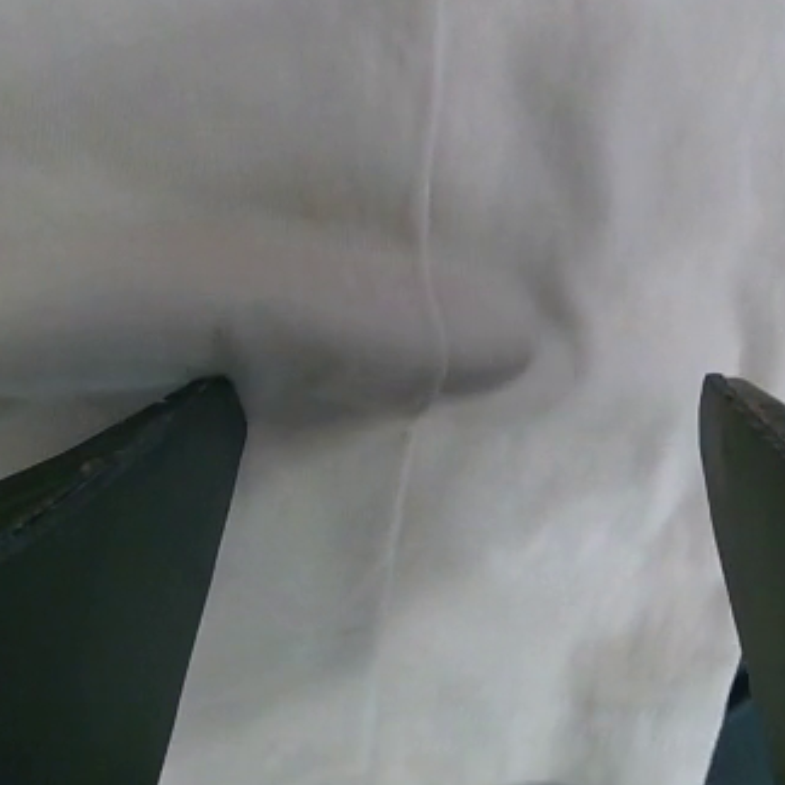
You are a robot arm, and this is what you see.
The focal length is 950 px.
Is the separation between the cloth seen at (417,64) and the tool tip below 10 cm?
Yes.
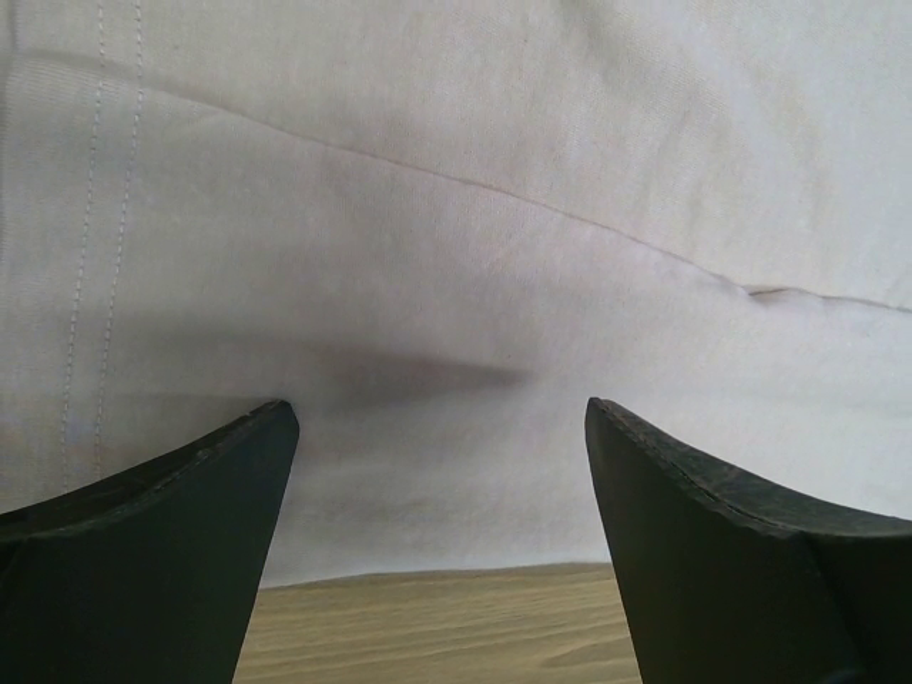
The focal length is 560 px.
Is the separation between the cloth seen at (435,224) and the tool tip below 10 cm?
Yes.
